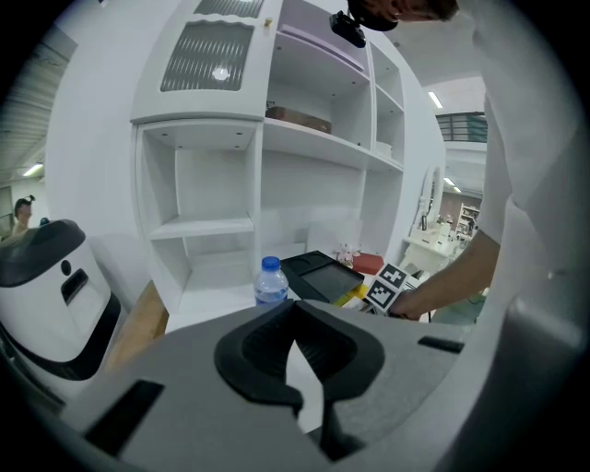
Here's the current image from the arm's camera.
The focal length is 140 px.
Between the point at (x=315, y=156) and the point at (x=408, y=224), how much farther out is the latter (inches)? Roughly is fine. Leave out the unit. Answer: 23
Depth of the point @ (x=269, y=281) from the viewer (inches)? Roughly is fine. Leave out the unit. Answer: 9
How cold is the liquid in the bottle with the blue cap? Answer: Can't tell from a photo.
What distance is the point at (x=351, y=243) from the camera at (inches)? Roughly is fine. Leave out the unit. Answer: 34
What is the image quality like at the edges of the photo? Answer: The edges are dark and curved, as with a fisheye lens.
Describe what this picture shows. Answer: A wide-angle view past a dark gripper shows a white shelving unit with a blue-capped bottle, a dark tray and other items on its counter, while a person's arm reaches in from the right near a black-and-white patterned marker.
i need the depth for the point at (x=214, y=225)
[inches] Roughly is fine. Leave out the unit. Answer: 13
